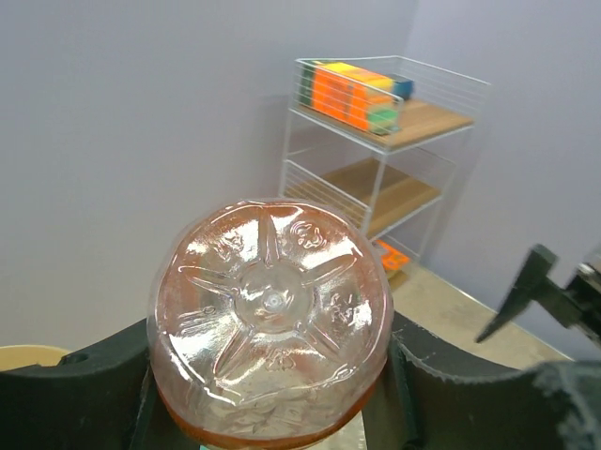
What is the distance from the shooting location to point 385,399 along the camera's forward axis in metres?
0.088

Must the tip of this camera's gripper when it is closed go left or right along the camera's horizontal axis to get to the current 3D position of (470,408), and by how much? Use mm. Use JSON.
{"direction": "right", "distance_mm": 30}

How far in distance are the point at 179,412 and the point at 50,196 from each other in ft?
1.584

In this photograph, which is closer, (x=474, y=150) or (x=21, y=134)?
(x=21, y=134)

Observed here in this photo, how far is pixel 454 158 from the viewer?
868mm

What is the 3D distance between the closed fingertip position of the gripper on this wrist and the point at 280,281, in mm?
60

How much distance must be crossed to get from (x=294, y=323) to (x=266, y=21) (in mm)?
587

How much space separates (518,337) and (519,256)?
0.186 metres

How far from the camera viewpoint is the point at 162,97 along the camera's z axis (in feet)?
1.632

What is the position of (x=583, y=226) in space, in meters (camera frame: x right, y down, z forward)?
(0.566, -0.003, 0.739)

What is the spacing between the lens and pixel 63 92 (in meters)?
0.409

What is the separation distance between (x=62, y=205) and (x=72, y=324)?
0.675ft

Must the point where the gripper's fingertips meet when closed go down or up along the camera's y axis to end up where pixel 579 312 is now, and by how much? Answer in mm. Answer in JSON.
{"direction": "down", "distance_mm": 52}

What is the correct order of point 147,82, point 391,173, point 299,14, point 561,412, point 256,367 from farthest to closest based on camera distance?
point 391,173 → point 299,14 → point 147,82 → point 256,367 → point 561,412

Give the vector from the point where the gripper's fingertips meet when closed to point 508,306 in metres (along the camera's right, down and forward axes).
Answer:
(0.206, 0.052, 0.207)

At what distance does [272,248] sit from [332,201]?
54.2 cm

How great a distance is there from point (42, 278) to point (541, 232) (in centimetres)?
92.7

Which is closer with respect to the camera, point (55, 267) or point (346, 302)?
point (346, 302)

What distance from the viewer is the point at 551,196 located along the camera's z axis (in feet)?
2.490

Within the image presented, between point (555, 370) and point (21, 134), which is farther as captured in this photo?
point (21, 134)

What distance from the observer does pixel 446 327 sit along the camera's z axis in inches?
32.12

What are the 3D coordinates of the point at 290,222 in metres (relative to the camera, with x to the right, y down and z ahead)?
(-0.004, -0.001, 0.099)

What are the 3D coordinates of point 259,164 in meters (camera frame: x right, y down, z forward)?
(-0.090, -0.121, 0.701)

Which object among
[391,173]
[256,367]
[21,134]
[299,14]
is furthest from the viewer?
[391,173]

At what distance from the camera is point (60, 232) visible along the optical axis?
1.577 feet

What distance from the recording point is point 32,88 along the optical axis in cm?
38.7

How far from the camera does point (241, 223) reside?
3.85 inches
